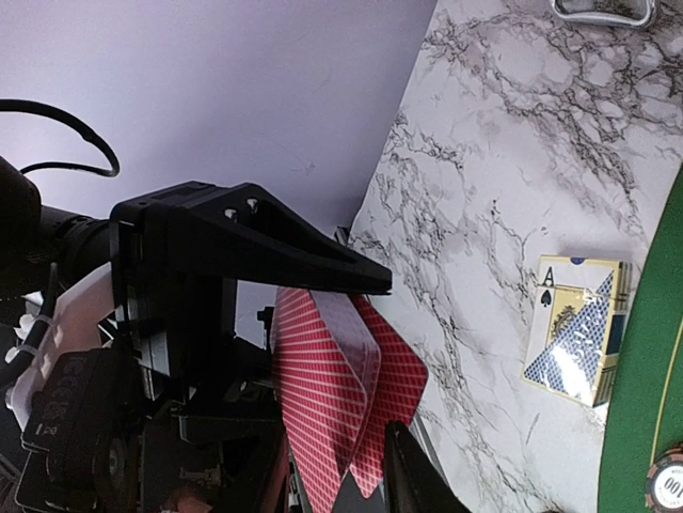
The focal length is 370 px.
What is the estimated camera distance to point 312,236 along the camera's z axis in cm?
14.9

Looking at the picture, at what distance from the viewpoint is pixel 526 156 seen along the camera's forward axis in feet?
0.886

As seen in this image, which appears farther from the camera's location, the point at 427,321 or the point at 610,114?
the point at 427,321

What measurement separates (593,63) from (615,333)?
0.636ft

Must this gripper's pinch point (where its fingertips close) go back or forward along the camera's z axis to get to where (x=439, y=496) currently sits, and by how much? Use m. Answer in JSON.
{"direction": "back", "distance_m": 0.035}

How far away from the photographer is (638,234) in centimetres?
17.4

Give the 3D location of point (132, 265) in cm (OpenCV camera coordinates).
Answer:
(-7.2, 0.4, 11.9)

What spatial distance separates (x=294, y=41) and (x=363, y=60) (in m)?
0.103

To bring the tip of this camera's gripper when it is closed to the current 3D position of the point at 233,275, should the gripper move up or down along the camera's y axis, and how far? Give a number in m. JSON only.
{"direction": "up", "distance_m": 0.045}

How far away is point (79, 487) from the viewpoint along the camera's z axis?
0.183 feet

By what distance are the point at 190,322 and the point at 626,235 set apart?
0.826ft

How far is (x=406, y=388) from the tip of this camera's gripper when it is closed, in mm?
24

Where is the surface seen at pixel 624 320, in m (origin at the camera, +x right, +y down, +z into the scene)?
(0.180, 0.041, 0.175)

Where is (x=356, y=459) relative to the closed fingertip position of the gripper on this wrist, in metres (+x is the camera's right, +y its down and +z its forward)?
(0.007, 0.020, 0.021)

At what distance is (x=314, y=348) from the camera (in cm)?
11.4

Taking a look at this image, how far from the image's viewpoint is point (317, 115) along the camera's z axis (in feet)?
1.701

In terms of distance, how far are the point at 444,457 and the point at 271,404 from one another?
252 mm

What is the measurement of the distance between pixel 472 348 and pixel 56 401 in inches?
12.38

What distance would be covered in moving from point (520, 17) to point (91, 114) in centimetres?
55.2

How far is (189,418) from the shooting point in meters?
0.137

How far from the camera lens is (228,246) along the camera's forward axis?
0.115 meters

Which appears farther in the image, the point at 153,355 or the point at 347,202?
the point at 347,202

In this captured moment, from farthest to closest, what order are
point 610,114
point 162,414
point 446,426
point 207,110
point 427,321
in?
point 207,110 → point 427,321 → point 446,426 → point 610,114 → point 162,414

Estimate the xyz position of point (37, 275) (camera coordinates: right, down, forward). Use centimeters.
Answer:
(-14.0, 1.0, 13.6)

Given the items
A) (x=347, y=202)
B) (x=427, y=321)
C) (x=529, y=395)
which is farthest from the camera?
(x=347, y=202)

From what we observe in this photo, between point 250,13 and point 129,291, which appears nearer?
point 129,291

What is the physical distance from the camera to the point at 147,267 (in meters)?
0.117
